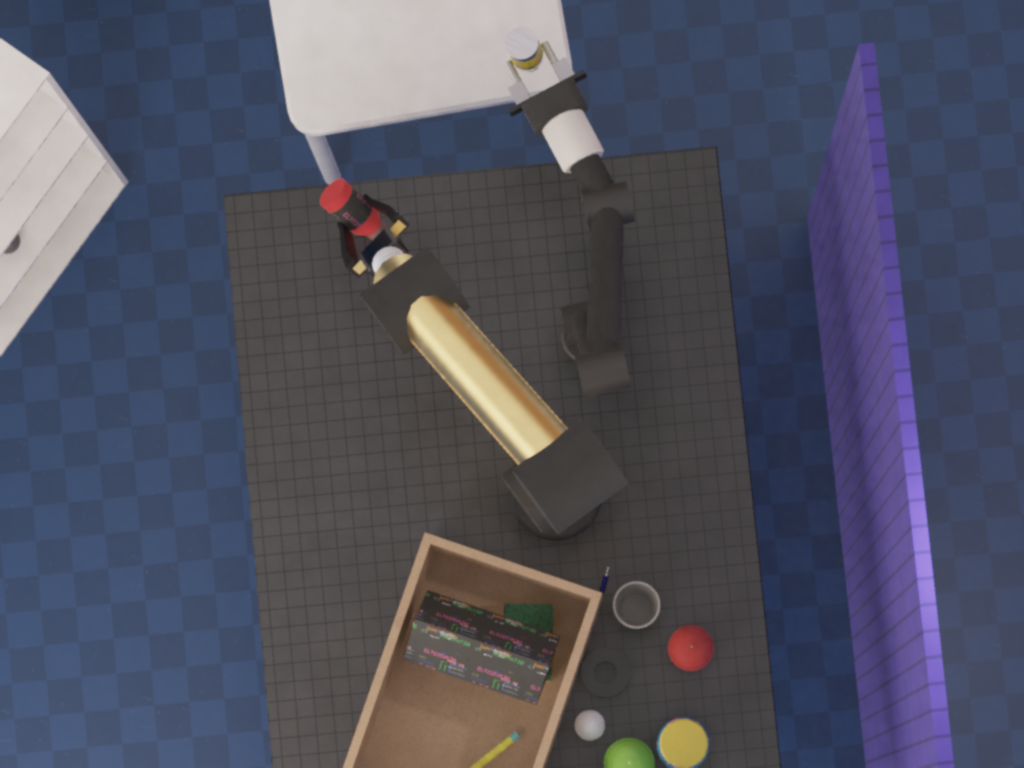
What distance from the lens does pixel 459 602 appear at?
5.08 metres

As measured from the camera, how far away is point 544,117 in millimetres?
4973

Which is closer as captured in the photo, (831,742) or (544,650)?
(544,650)

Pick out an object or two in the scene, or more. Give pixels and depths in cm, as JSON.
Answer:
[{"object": "cup", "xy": [636, 604], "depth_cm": 516.0}, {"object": "bottle", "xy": [351, 209], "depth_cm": 504.9}]

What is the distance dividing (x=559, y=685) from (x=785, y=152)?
123.9 cm

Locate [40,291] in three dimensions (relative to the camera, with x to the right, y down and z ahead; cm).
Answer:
(-77.6, -15.2, 600.4)

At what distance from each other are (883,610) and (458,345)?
87.1 centimetres

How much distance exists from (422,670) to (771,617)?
0.93 metres

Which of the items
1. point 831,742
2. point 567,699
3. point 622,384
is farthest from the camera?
point 831,742

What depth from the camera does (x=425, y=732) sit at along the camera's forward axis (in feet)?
16.88

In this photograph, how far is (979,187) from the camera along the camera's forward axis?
5992 mm

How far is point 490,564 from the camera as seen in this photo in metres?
5.06

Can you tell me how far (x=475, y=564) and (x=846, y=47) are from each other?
132.8cm

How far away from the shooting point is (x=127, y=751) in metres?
5.91

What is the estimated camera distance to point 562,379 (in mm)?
5208

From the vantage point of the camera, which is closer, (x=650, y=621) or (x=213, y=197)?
(x=650, y=621)

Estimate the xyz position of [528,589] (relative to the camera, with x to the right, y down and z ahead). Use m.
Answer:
(0.023, 0.291, 5.168)

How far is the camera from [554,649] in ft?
16.55
